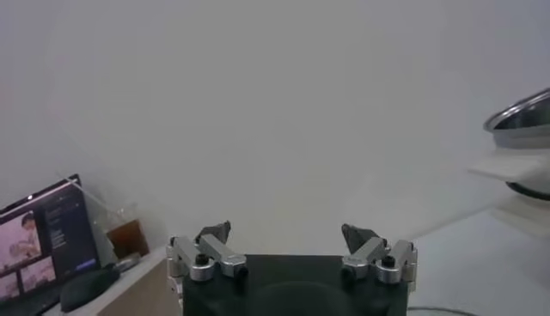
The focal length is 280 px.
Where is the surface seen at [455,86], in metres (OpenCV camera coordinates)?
(0.374, -0.152, 0.586)

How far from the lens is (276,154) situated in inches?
25.53

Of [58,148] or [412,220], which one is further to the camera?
[58,148]

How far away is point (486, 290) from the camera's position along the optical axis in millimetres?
397

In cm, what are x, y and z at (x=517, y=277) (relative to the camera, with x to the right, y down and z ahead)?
(33.9, 16.6, 39.3)

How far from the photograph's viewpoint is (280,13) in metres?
0.617

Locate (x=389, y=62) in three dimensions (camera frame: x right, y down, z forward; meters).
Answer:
(0.241, -0.206, 0.598)

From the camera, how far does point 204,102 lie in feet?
2.161

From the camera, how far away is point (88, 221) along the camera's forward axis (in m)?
0.694

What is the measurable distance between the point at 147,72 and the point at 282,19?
340 millimetres

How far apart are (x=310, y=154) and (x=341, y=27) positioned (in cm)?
28.2

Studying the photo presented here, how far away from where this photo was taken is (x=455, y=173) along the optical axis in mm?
605

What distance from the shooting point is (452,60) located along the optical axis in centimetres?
58.1

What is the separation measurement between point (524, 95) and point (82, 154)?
3.328 feet

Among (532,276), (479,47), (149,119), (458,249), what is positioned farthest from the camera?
(149,119)

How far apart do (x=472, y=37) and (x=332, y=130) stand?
1.107ft

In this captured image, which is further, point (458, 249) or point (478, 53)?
point (478, 53)

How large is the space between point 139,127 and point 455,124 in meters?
0.719

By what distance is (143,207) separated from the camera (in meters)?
0.704

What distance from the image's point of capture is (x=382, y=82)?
0.604 m

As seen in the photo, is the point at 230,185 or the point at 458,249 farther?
the point at 230,185

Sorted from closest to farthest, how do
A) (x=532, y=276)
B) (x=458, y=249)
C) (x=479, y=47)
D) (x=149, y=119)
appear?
(x=532, y=276) < (x=458, y=249) < (x=479, y=47) < (x=149, y=119)

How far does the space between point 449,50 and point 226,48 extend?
476 mm
